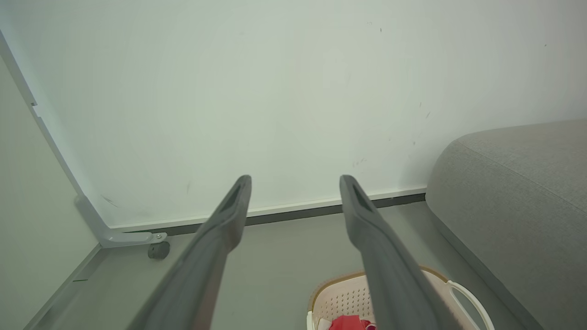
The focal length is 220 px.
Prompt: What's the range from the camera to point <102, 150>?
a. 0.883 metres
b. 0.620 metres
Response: b

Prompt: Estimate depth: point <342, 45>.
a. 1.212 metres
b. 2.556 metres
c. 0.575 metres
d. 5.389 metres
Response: c

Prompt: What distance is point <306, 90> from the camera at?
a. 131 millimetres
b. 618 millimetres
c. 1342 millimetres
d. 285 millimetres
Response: b

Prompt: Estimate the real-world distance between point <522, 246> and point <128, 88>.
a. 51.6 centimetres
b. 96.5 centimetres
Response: b

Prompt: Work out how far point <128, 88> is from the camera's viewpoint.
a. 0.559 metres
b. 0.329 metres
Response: a

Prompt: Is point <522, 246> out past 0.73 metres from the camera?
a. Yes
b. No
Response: b

